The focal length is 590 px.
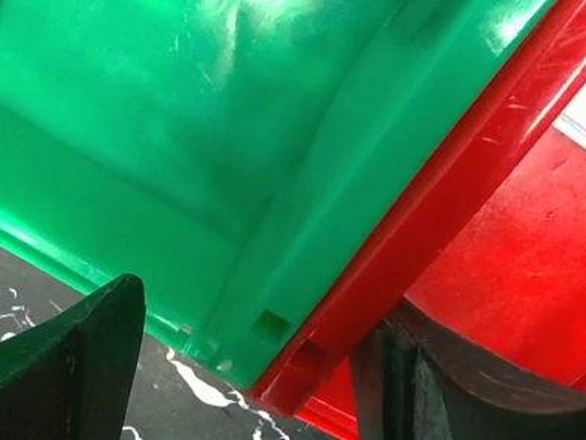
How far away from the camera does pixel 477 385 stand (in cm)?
7.8

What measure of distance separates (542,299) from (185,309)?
11.4 cm

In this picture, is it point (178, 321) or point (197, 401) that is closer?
point (178, 321)

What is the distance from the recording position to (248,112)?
17.6cm

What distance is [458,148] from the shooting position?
9.6 cm

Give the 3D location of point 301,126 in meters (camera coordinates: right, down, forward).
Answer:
(0.003, -0.028, 0.176)

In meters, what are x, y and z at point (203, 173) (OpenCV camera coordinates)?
(-0.028, -0.015, 0.185)

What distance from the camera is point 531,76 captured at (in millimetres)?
90

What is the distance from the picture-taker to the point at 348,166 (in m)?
0.10

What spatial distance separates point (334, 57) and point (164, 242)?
0.07 meters

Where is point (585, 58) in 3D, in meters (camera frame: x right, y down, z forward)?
(0.044, -0.024, 0.089)

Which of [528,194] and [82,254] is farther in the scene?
[528,194]

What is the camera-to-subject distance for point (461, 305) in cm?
19.5

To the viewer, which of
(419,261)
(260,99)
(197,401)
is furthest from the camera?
(197,401)

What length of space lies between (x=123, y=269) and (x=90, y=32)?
71 millimetres

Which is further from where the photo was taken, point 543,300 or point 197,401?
point 197,401

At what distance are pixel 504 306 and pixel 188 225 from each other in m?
0.11

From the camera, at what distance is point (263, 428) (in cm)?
22.9

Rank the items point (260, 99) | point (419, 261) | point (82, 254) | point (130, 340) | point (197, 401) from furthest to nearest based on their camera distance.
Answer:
1. point (197, 401)
2. point (260, 99)
3. point (82, 254)
4. point (130, 340)
5. point (419, 261)

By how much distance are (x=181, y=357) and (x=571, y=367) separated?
0.452 feet

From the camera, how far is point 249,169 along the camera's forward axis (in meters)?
0.18

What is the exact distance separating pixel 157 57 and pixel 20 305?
0.366 ft

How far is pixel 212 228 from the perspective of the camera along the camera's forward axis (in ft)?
0.63
